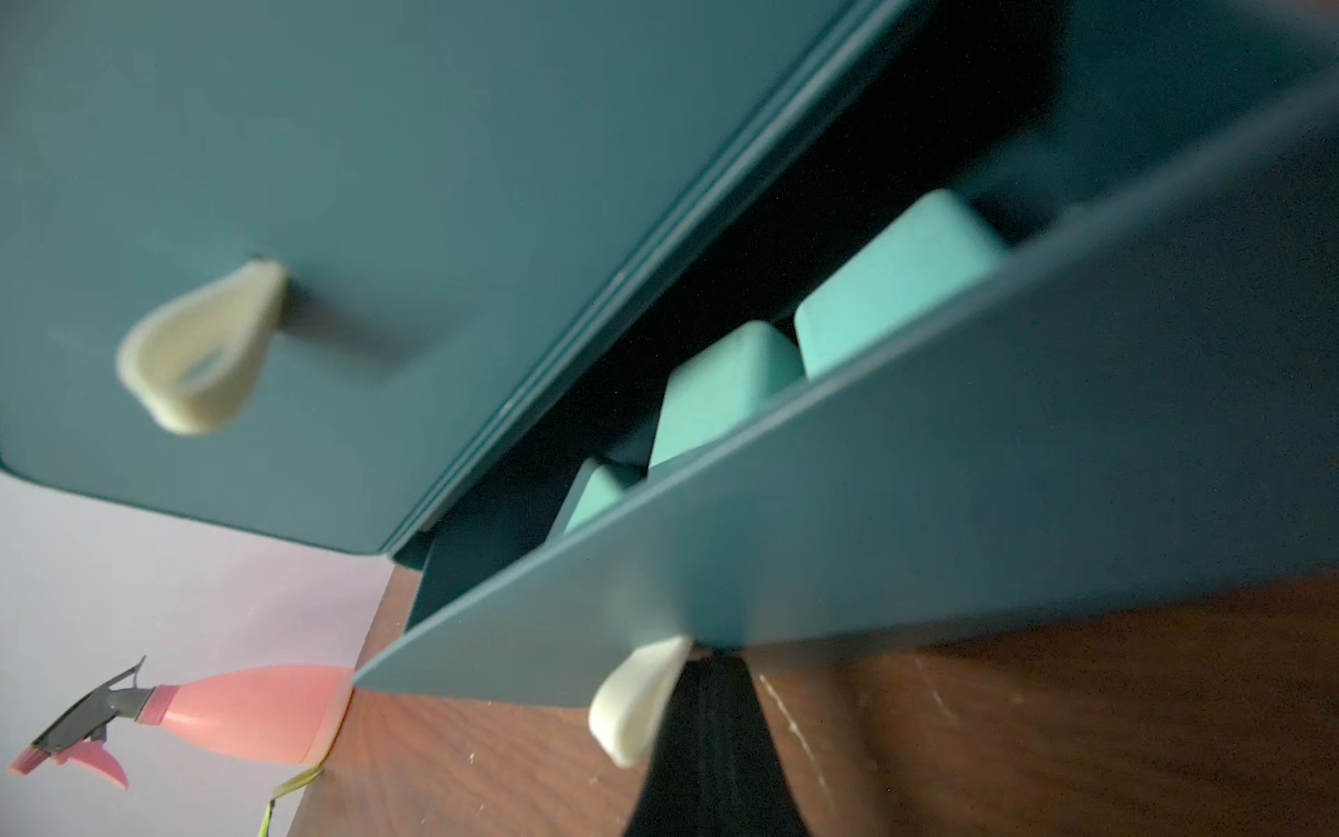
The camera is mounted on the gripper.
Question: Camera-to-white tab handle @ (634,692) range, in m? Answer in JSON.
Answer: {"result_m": 0.079}

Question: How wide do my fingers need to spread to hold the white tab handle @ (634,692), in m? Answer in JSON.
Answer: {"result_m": 0.011}

